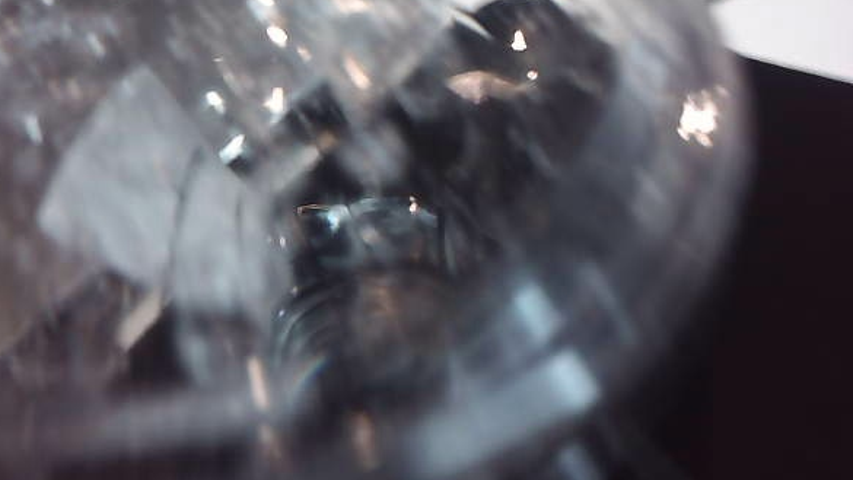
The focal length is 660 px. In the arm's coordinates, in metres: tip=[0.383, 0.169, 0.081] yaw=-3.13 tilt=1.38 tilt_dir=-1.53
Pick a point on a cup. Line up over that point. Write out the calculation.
Cup: at (359, 162)
Going straight down, the gripper lands: below the image
Gap right in the image: about -0.011 m
Gap up in the image: about 0.097 m
Image right, in the arm's axes = (cos(yaw), sin(yaw)) = (cos(-3.13), sin(-3.13)) = (-1.000, -0.012)
Image up, in the arm's axes = (-sin(yaw), cos(yaw)) = (0.012, -1.000)
Move = gap right * image right + gap up * image up = -0.011 * (-1.000, -0.012) + 0.097 * (0.012, -1.000) = (0.012, -0.097) m
New position = tip + move = (0.383, 0.169) + (0.012, -0.097) = (0.395, 0.072) m
Distance to move = sqrt(0.012^2 + (-0.097)^2) = 0.098 m
Already lined up (within 0.02 m)? 0.098 >= 0.02, so no
